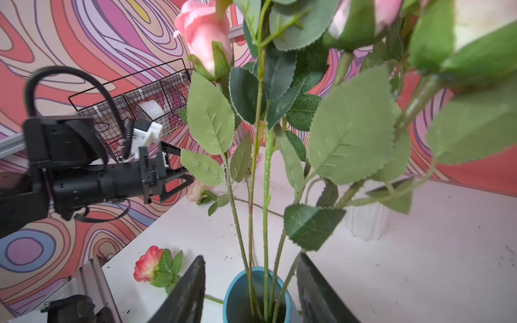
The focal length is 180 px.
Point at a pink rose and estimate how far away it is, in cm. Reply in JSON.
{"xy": [146, 265], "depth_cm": 44.9}
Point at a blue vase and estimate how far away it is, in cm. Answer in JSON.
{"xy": [236, 307], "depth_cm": 20.9}
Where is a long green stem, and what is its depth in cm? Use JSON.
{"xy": [279, 299], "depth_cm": 18.4}
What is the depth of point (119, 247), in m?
0.625
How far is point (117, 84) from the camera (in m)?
0.533
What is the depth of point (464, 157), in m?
0.093
